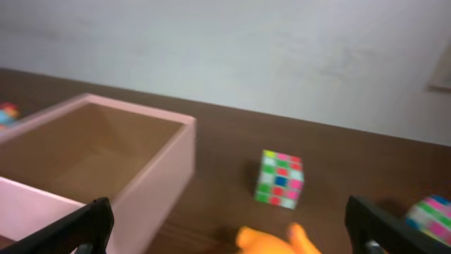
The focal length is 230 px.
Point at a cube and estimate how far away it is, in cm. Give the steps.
Pixel: (280, 179)
Endpoints: (275, 205), (286, 155)
Apparent size = sqrt((286 - 275)**2 + (205 - 155)**2) = 51 px
Actual size ~ 7.6 cm
Depth = focal length * actual size / apparent size = 230 * 7.6 / 51 = 34.3 cm
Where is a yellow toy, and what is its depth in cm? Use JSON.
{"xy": [256, 243], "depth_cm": 21.7}
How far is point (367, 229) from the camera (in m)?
0.080
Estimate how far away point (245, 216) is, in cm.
31.5
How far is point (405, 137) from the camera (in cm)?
58.0
